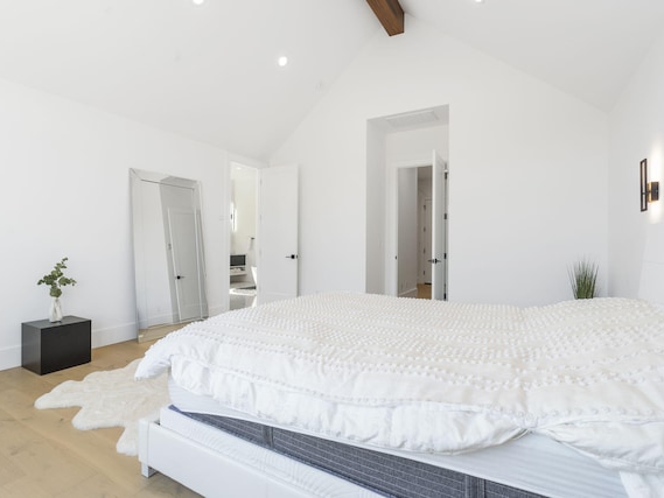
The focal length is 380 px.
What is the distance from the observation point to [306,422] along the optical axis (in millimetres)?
1220

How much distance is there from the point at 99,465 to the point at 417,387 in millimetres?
1657

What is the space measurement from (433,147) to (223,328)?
4.41 metres

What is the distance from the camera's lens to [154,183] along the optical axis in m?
4.20

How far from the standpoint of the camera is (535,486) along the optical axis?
3.34ft

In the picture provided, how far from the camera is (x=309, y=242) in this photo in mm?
5497

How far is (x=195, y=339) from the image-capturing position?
157 centimetres

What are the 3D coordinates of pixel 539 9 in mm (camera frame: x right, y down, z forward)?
(1533, -1769, 2851)

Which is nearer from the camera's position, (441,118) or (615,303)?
(615,303)

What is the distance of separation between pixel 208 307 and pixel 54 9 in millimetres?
3311

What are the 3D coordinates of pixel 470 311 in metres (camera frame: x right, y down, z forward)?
(0.82, 0.37, 2.27)

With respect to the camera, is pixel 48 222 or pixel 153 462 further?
pixel 48 222

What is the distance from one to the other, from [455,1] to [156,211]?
371cm

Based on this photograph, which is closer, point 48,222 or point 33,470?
point 33,470

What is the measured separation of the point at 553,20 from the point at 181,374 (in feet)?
11.2

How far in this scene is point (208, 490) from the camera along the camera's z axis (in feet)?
4.88

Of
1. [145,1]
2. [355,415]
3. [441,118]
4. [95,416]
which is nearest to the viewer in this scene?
[355,415]

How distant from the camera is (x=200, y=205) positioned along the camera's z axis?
15.6 feet

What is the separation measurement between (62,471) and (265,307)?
1.21 metres

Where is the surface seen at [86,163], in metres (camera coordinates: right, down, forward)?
(-2.36, -0.82, 3.59)

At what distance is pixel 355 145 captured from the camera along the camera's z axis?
5127mm

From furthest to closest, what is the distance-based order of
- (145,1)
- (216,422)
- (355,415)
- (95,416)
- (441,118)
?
(441,118) > (145,1) > (95,416) > (216,422) > (355,415)

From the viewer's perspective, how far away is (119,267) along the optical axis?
12.8ft
